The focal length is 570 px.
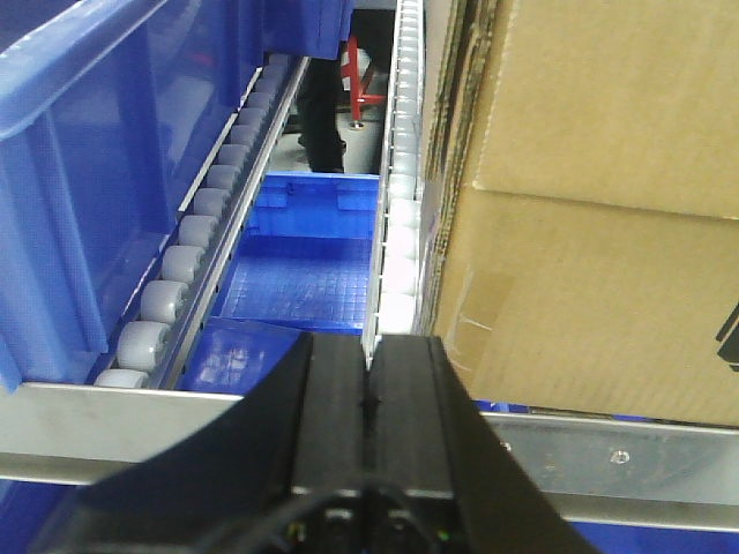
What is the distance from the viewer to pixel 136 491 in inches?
2.44

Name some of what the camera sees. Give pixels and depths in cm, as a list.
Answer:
- broad black housing (173,485): 6.4 cm

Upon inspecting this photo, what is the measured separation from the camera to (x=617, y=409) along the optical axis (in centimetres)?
27.6

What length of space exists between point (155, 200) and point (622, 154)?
257 mm

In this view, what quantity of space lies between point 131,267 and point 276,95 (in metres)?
0.311

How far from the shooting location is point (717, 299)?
23.0 centimetres

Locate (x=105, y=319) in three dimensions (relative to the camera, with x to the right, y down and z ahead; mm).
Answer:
(-130, 35, 297)

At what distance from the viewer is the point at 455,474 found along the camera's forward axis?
7.2cm

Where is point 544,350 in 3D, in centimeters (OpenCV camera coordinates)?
(8.3, 4.4, 25.5)

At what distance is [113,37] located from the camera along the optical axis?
0.832 ft

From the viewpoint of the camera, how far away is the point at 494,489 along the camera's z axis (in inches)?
2.73

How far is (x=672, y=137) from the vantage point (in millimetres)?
183

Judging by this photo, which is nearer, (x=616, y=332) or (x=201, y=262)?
(x=616, y=332)

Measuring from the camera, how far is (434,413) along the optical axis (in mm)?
86

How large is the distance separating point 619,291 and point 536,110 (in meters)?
0.092

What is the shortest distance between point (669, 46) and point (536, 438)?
0.195 meters

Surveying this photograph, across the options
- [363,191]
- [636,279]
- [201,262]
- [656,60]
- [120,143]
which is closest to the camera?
[656,60]

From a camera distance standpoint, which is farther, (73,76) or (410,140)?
(410,140)
